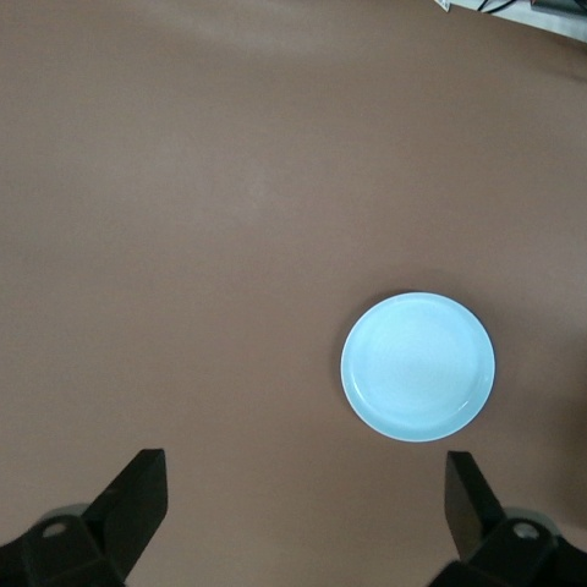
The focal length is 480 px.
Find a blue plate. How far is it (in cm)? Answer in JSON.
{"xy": [417, 354], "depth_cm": 58.7}
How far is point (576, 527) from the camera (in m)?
0.609
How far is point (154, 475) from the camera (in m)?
0.142
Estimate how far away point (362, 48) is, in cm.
55.6
